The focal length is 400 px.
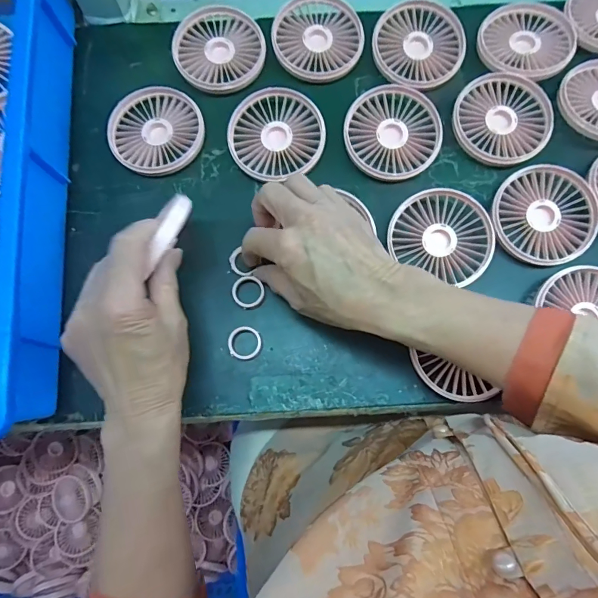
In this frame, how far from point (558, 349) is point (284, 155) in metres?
0.274

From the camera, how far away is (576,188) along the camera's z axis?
35.7cm

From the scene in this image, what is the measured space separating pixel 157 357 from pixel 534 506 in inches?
9.03

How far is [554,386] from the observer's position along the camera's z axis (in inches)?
9.61

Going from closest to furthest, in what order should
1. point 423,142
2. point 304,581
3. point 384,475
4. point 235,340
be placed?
1. point 304,581
2. point 384,475
3. point 235,340
4. point 423,142

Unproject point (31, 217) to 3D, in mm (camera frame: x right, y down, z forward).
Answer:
(-202, -61, 307)

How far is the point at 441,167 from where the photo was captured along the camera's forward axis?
1.243 ft

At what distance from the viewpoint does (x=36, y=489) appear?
769 mm

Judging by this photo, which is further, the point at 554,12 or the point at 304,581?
the point at 554,12

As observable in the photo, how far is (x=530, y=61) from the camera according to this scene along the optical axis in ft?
1.271

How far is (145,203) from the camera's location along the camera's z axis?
0.382 m

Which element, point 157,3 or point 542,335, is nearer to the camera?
point 542,335

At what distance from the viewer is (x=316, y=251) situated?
0.903 ft

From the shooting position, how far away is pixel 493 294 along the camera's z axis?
358mm

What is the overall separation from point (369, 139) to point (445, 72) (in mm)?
106

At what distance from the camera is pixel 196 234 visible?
36.8 centimetres

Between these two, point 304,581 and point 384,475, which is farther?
point 384,475

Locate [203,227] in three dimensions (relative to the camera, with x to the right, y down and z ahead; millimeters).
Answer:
(-88, -65, 371)

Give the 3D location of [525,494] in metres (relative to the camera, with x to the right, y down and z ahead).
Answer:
(0.112, 0.097, 0.195)

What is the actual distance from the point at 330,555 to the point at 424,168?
31.8 cm

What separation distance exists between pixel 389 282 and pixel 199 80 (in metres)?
0.279

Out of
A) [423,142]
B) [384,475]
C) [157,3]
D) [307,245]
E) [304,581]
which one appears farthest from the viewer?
[157,3]

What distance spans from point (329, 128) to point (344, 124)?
1.5 cm
